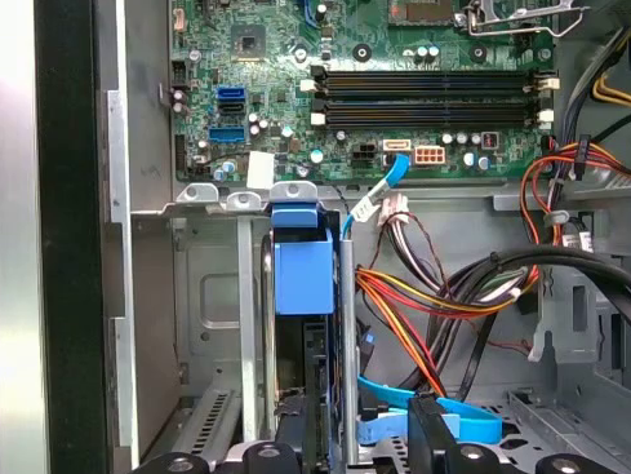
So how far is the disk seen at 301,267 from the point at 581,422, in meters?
Roughly 0.227m in a straight line.
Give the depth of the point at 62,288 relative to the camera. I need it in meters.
Estimated at 0.169m.
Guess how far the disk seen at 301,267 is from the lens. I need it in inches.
Depth: 7.3in.
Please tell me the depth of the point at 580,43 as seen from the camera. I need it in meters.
Its depth is about 0.339m.
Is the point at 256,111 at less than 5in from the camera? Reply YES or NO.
NO
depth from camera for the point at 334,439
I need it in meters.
Roughly 0.197m.
